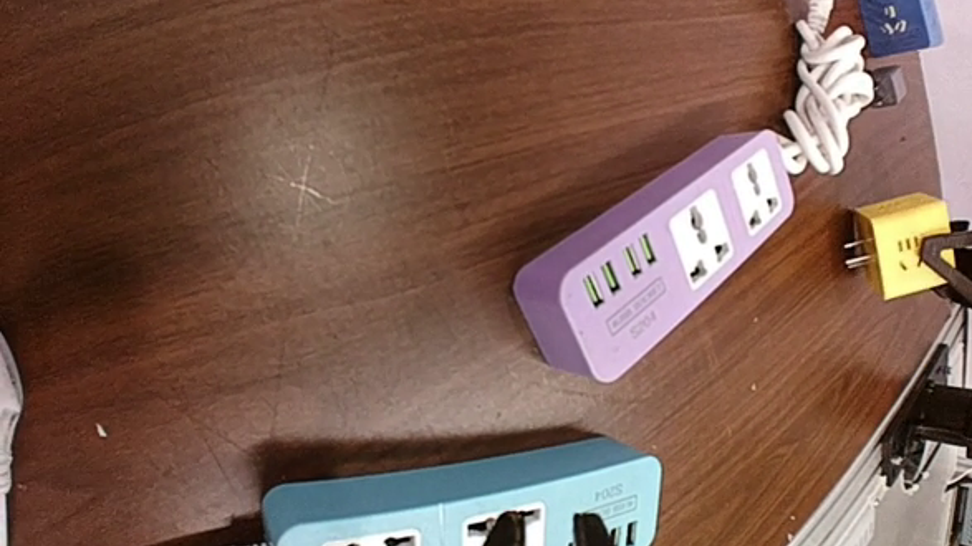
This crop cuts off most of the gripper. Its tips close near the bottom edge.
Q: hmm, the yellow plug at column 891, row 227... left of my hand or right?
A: right
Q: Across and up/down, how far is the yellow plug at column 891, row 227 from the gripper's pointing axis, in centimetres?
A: right by 24.6 and down by 4.3
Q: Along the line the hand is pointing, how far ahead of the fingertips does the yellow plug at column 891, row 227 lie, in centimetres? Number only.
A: 26.2
